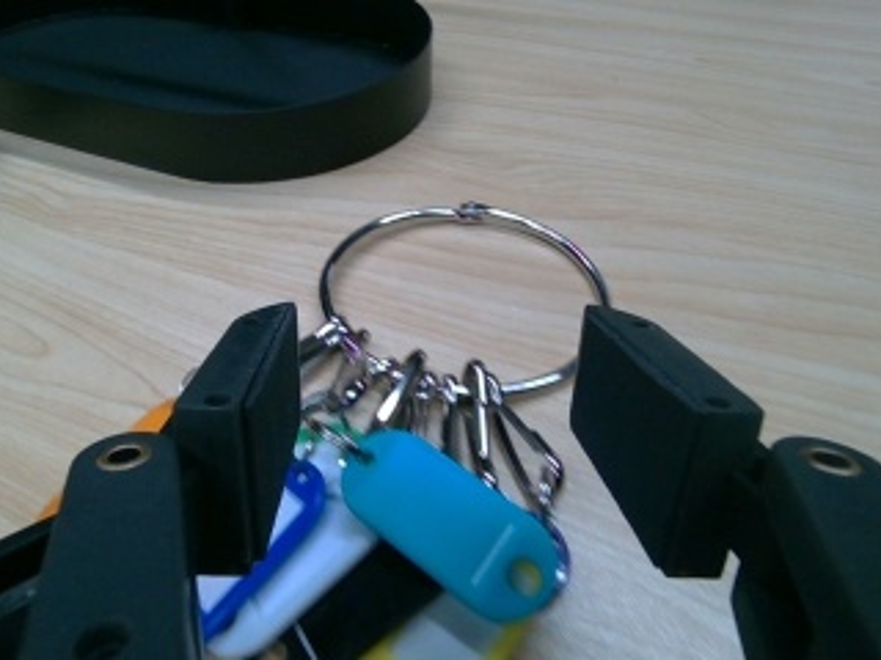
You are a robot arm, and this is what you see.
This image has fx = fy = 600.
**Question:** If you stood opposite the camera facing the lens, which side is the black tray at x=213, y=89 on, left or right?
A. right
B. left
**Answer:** A

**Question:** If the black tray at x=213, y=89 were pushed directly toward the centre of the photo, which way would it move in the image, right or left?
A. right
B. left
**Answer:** A

